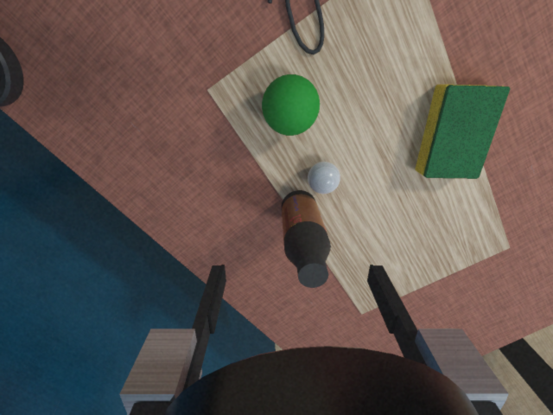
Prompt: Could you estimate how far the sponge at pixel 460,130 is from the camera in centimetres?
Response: 34.4

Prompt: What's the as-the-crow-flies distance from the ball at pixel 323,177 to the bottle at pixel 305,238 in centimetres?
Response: 9.4

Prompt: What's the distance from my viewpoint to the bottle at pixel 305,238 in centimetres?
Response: 30.0

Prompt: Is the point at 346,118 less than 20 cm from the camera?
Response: No

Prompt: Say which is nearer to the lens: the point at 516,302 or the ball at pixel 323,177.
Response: ball at pixel 323,177

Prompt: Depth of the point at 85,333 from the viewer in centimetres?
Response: 51.6

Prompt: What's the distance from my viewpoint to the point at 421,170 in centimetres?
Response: 37.8

